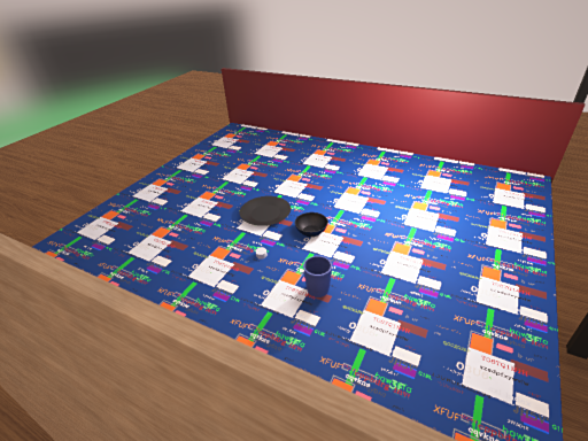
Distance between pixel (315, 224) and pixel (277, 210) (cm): 16cm
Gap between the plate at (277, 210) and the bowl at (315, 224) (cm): 5cm
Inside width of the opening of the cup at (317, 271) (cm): 7cm
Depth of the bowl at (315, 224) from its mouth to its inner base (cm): 4cm
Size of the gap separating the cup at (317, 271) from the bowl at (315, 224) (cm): 17cm
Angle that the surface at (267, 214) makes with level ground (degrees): 1°
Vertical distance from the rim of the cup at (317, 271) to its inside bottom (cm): 8cm
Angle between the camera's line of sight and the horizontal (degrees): 37°
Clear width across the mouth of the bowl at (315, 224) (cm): 10cm
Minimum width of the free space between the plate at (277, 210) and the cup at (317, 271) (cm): 28cm
